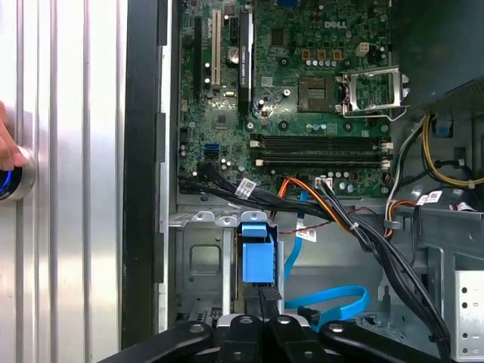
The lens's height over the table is 36 cm.
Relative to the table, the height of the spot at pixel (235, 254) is 15 cm.
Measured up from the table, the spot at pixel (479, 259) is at 14 cm.
